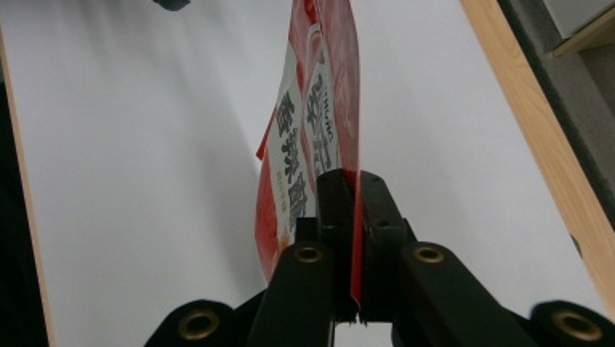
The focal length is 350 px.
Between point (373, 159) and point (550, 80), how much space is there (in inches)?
51.06

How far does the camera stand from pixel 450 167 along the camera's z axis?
372 mm

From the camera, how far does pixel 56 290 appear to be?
0.883 ft

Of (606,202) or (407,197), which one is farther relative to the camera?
(606,202)

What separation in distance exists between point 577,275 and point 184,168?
0.42 m

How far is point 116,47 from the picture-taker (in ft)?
1.10

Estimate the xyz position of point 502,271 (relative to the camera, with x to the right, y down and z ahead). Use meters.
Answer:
(0.199, 0.100, 0.349)

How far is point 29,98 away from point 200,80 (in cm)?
14.4

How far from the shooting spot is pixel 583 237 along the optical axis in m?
0.41

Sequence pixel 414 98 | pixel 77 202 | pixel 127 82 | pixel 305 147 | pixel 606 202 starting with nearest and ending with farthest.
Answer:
pixel 305 147 → pixel 77 202 → pixel 127 82 → pixel 414 98 → pixel 606 202

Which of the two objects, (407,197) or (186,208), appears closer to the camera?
(186,208)

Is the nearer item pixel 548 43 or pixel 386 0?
pixel 386 0

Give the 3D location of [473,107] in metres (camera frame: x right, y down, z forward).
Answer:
(0.194, -0.077, 0.401)

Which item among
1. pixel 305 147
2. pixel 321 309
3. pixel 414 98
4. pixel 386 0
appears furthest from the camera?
pixel 386 0

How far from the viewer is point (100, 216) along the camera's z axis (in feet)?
0.95

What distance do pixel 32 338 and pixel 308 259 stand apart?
1.101ft

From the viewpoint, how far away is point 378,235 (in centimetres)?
7.6

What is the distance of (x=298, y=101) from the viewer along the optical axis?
16.6 cm

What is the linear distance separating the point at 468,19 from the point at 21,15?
486 mm

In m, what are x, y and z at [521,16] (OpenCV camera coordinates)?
(0.851, -0.625, 1.355)

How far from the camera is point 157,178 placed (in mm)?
308

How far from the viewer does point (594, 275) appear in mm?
392

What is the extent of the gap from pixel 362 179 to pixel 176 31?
32.0 cm
